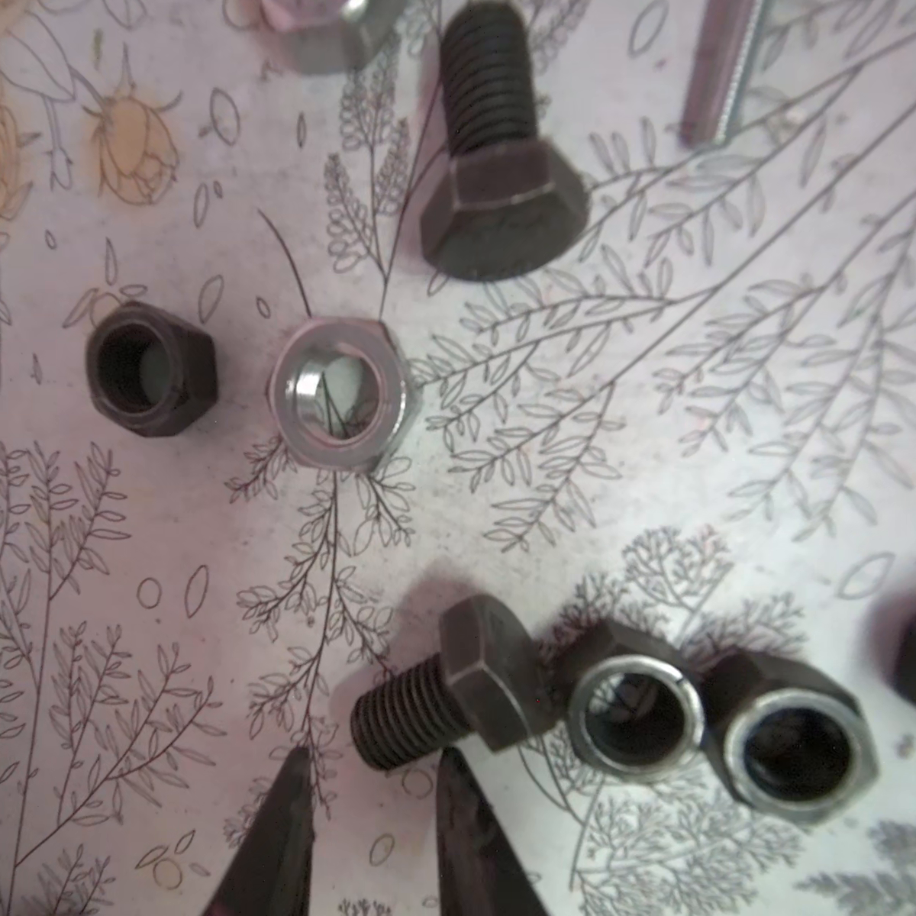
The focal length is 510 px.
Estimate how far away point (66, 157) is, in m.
0.099
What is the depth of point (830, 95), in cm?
7.4
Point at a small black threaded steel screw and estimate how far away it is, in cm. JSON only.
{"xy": [483, 46], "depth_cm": 7.2}
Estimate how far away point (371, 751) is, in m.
0.091
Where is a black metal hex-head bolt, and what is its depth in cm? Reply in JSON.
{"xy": [478, 688], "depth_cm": 7.7}
